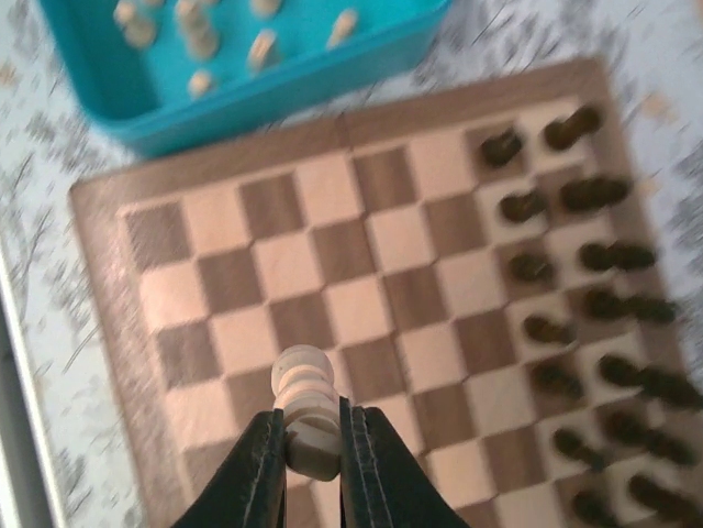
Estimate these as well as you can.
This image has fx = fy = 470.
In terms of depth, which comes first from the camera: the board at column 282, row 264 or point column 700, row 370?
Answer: Should be the board at column 282, row 264.
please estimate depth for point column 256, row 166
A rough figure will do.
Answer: It's 9 inches away.
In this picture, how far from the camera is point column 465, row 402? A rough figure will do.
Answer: It's 10 inches away.
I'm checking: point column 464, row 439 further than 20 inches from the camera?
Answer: No
